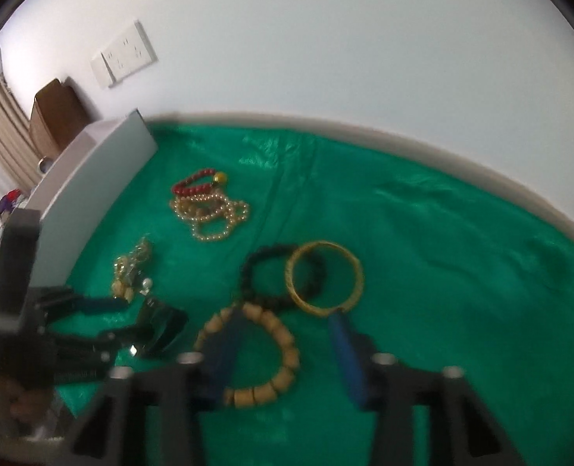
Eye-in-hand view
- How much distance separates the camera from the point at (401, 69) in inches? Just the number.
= 6.7
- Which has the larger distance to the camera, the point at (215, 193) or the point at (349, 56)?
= point at (215, 193)
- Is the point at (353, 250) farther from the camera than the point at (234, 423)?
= yes
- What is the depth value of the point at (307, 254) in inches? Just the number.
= 8.6
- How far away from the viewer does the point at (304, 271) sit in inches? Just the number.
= 8.4
